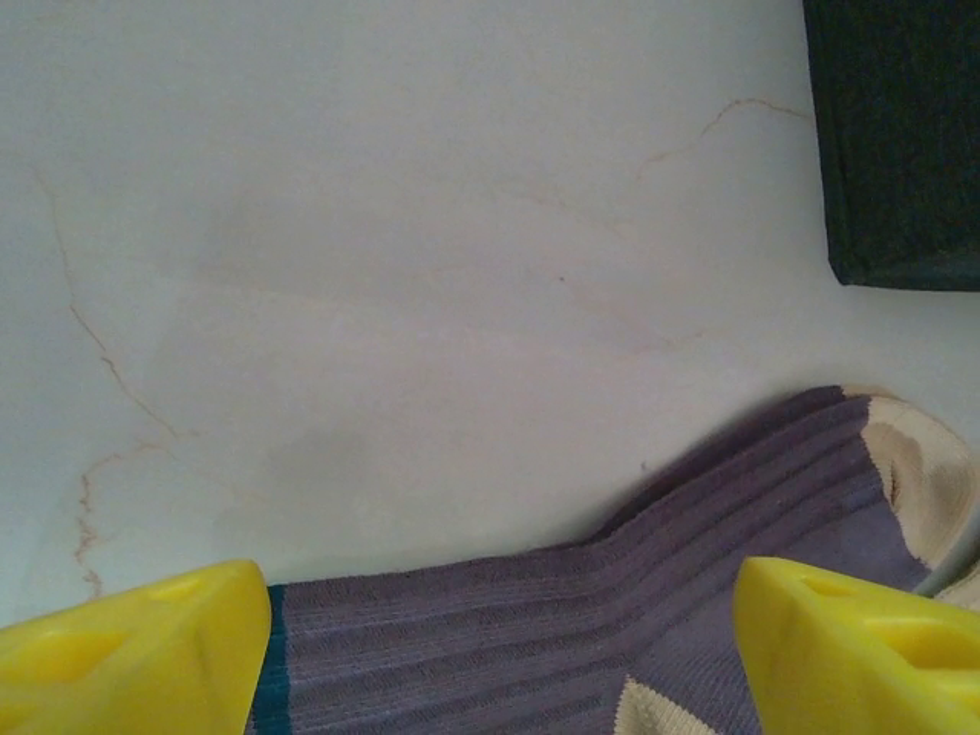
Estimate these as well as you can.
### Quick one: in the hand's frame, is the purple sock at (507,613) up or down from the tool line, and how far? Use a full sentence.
The TCP, moving up or down in the gripper's frame to center on the purple sock at (507,613), needs to go 7cm down.

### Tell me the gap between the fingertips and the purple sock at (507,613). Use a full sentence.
The straight-line distance between the gripper tips and the purple sock at (507,613) is 10cm.

